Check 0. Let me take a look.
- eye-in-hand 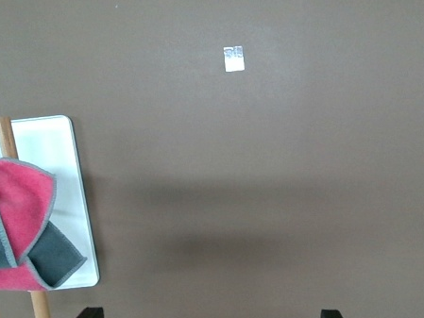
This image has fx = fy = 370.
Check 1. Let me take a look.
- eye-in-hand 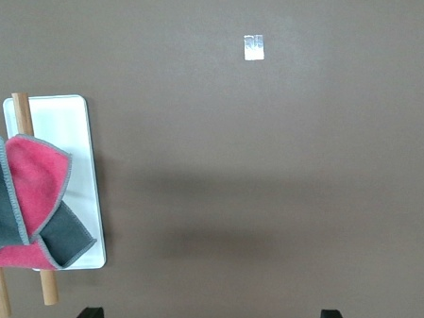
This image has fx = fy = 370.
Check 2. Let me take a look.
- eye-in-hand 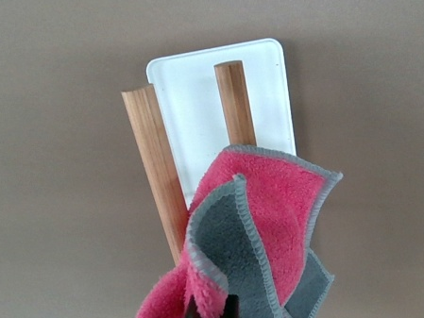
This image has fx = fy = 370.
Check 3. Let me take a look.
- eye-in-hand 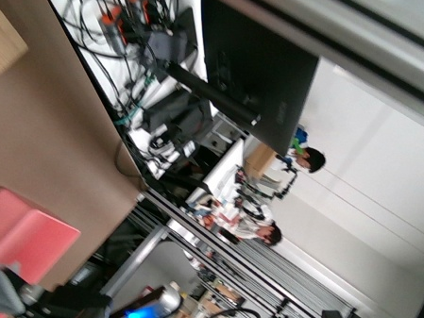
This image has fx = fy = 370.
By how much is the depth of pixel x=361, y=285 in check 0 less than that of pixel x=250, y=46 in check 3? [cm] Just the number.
35.6
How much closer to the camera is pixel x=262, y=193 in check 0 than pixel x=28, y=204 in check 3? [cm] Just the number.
35.9
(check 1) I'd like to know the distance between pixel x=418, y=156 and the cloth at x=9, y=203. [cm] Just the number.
49.6
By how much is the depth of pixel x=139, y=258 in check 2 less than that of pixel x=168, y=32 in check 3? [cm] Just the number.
60.1
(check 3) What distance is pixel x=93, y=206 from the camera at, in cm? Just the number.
127.1
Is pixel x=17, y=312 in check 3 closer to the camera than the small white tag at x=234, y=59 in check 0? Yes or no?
yes
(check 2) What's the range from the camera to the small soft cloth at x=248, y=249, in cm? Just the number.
16.9
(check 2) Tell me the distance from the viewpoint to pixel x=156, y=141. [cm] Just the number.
17.3
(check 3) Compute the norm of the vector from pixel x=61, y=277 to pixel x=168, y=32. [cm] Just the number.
97.7
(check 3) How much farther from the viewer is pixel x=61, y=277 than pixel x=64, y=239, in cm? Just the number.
34.0
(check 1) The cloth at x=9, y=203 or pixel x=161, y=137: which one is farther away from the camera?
pixel x=161, y=137
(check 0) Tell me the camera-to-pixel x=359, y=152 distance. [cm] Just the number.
48.7
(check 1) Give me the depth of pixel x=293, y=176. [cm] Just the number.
49.6
